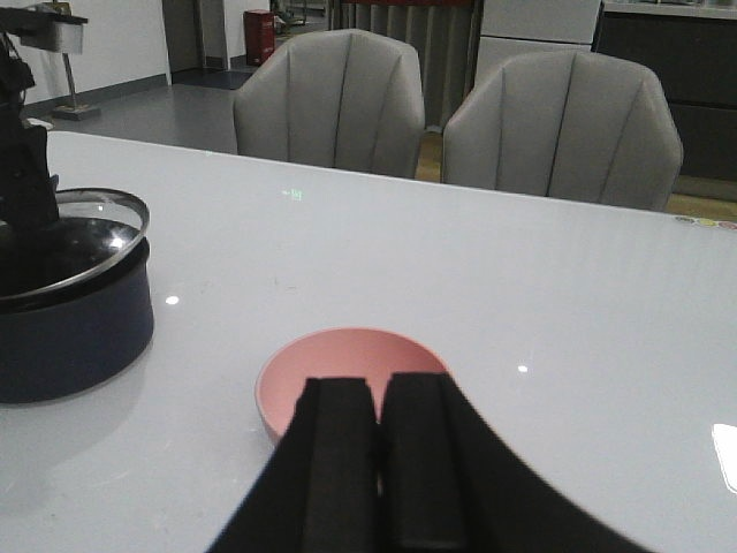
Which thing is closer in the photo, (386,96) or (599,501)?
(599,501)

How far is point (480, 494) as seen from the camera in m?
0.076

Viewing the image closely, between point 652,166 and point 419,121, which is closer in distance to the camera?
point 652,166

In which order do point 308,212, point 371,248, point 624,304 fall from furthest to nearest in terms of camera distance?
point 308,212 > point 371,248 > point 624,304

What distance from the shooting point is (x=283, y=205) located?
80.7 centimetres

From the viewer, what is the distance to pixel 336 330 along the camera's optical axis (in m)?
0.437

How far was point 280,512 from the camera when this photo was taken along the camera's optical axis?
7.4 centimetres

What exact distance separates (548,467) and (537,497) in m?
0.356

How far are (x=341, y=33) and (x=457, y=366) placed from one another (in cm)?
114.2

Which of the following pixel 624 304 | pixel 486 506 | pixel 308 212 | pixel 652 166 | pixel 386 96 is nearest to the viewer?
pixel 486 506

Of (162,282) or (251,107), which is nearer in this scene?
(162,282)

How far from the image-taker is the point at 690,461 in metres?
0.407

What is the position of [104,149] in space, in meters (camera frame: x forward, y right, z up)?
(1.001, -0.458, 0.200)

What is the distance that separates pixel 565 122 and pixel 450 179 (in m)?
0.276

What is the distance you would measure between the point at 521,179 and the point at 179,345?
97.3 centimetres

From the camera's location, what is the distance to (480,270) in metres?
0.655

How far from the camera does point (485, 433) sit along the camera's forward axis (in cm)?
9.0

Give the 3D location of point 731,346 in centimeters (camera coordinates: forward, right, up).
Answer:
(53.8, 34.5, -7.8)

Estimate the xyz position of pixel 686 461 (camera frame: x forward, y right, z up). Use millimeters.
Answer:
(407, 229, -141)

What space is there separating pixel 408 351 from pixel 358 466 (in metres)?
0.343

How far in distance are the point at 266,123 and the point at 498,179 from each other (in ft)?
1.882

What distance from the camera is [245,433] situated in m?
0.413

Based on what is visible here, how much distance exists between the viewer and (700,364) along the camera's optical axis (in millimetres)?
510
